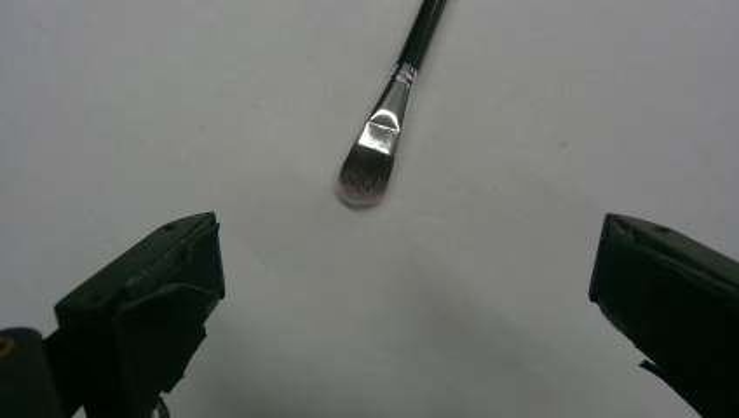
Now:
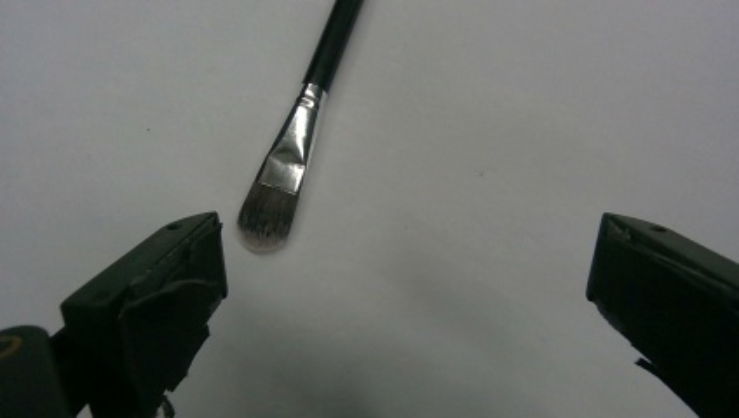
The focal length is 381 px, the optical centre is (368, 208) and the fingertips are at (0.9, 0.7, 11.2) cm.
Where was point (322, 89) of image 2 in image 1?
[414, 69]
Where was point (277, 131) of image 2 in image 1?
[374, 104]
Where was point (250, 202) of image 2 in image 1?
[350, 161]
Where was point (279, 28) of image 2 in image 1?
[372, 25]
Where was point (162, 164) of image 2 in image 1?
[268, 133]
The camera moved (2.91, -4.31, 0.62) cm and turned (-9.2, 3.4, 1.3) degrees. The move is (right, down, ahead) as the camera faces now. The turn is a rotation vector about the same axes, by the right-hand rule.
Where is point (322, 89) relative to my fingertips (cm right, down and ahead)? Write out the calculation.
In image 1: (414, 69)
Lens distortion: small
With the camera's turn undone = (414, 69) rotated by (9.2, -3.4, -1.3) degrees = (390, -5)
Disparity in y = -5 − 89 = -94 px
Pixels from centre = -5 − 208 = -213 px
Depth = (focal length × move down − pixels from centre × move ahead) ÷ disparity = (381 × (-4.31) − (-213) × 0.62) ÷ (-94) = (-1642.11 − (-132.06)) ÷ (-94) = -1510.05 ÷ (-94) = 16.1 cm
Right of the camera = (x − centre x) × depth ÷ focal length = (322 − 368) × 16.1 ÷ 381 = -1.9 cm
Down from the camera = (y − centre y) × depth ÷ focal length = (89 − 208) × 16.1 ÷ 381 = -5.0 cm
From the fingertips = (right, down, depth) − fingertips = (-1.9, -5.0, 16.1) − (0.9, 0.7, 11.2) = (-2.8, -5.7, 4.9) cm
If I closed now, would that point be between the fingertips? no
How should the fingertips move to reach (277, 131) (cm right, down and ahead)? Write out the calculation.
In image 1: (374, 104)
Lens distortion: small
With the camera's turn undone = (374, 104) rotated by (9.2, -3.4, -1.3) degrees = (348, 35)
Disparity in y = 35 − 131 = -96 px
Pixels from centre = 35 − 208 = -173 px
Depth = (focal length × move down − pixels from centre × move ahead) ÷ disparity = (381 × (-4.31) − (-173) × 0.62) ÷ (-96) = (-1642.11 − (-107.26)) ÷ (-96) = -1534.85 ÷ (-96) = 16.0 cm
Right of the camera = (x − centre x) × depth ÷ focal length = (277 − 368) × 16.0 ÷ 381 = -3.8 cm
Down from the camera = (y − centre y) × depth ÷ focal length = (131 − 208) × 16.0 ÷ 381 = -3.2 cm
From the fingertips = (right, down, depth) − fingertips = (-3.8, -3.2, 16.0) − (0.9, 0.7, 11.2) = (-4.7, -3.9, 4.8) cm
If I closed now, would that point be between the fingertips? no
